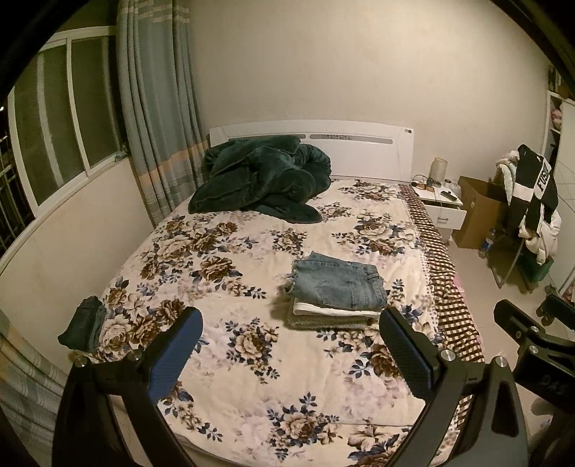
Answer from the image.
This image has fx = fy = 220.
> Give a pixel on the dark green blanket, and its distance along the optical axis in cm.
(x=262, y=179), 122 cm
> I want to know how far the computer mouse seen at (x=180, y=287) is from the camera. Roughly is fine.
No computer mouse in view, so I can't say.
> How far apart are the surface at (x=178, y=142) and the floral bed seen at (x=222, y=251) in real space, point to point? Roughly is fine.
Approx. 117 cm
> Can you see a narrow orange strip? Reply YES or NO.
NO
